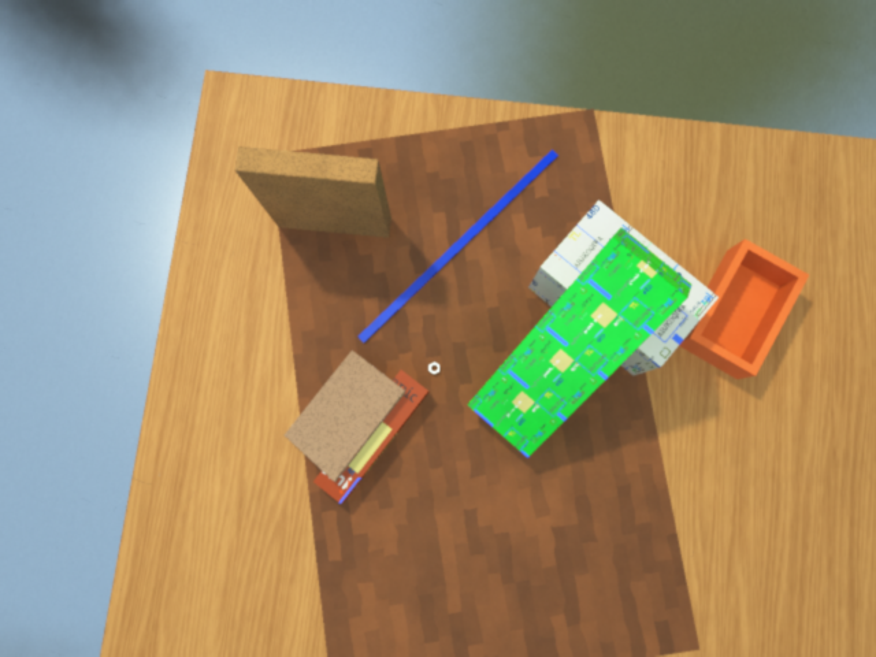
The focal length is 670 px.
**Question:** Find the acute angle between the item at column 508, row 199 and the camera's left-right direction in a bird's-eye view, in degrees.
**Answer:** 45

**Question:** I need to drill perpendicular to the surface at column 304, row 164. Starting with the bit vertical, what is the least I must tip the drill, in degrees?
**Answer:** 0

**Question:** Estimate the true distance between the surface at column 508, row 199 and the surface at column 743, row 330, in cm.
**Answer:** 25.8

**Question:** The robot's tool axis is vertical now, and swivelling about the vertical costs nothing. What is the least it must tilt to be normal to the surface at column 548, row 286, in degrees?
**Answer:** 90

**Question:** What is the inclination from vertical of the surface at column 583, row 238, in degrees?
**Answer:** 90

